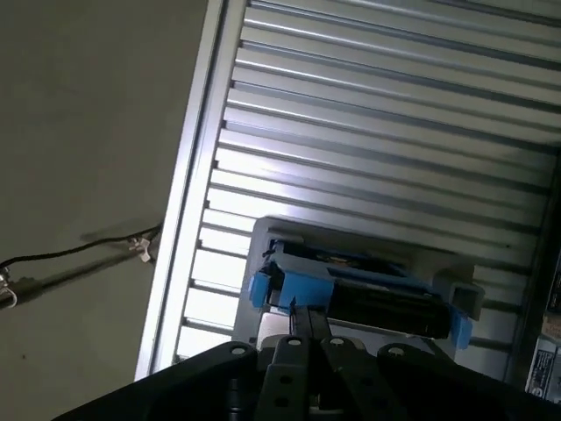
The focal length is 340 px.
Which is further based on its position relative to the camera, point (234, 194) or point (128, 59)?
point (128, 59)

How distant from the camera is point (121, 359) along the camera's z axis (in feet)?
3.794

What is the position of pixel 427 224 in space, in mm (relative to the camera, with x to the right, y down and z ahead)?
(141, 12, 333)

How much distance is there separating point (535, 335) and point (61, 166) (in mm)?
1309

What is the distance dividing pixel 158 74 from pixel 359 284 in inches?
45.55

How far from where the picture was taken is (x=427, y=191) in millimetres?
332

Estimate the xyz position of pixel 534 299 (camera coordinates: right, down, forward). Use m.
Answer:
(0.240, 0.083, 0.323)

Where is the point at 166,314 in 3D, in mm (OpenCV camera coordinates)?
(-116, 102, 342)

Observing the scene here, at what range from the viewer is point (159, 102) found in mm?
1133

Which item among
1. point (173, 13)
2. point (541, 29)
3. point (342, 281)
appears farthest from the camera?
point (173, 13)

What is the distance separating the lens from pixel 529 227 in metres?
0.331

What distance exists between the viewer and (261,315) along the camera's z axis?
31.9 centimetres

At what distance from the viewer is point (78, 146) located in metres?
1.142

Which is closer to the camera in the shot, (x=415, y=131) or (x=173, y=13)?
(x=415, y=131)

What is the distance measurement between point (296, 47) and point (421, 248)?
0.751ft

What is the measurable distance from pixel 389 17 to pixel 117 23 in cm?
112.8

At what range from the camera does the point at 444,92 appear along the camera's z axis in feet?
1.080

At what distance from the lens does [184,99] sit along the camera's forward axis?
1.132 metres

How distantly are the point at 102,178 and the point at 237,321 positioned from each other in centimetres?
100.5

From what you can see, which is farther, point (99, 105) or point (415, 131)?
point (99, 105)

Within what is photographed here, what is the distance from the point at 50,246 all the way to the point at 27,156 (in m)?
0.311

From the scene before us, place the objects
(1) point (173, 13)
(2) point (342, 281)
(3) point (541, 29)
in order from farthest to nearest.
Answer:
(1) point (173, 13), (3) point (541, 29), (2) point (342, 281)

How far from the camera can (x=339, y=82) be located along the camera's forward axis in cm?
33.2
